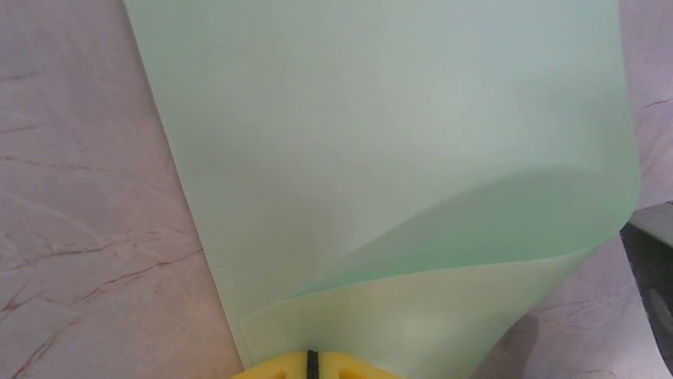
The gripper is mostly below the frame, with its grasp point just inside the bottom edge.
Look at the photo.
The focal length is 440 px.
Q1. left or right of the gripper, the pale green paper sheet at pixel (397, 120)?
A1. I'm going with right.

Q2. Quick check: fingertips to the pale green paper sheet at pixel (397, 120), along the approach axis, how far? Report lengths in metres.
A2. Roughly 0.015 metres ahead of the tips.

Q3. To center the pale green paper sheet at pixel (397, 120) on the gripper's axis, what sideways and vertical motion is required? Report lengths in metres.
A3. Move the gripper 0.016 metres to the right and 0.051 metres up.

